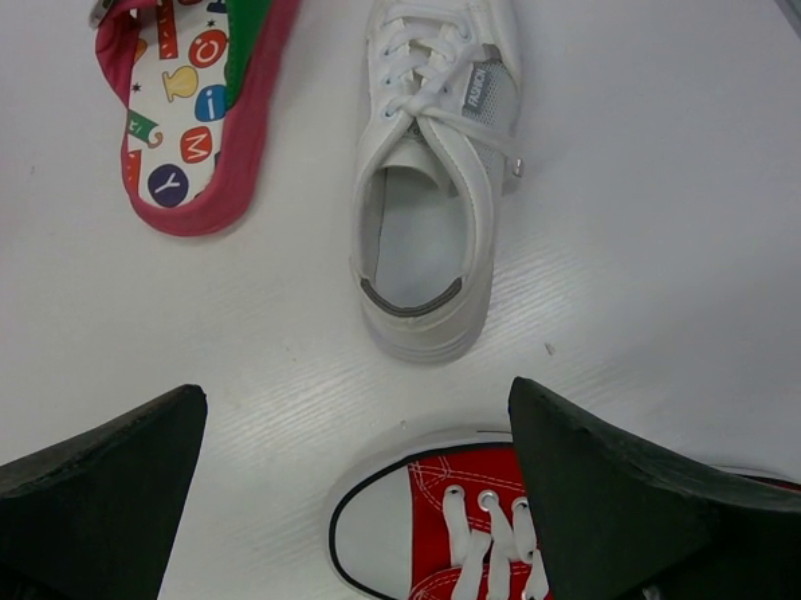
If a robot told to pick up whichever of the white sneaker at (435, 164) or the patterned flip-flop is on the right grabbed the wrong one, which did it grab? Answer: The patterned flip-flop
Asked which side of the patterned flip-flop the white sneaker is on, which answer would be the truth, right or left? Answer: Right
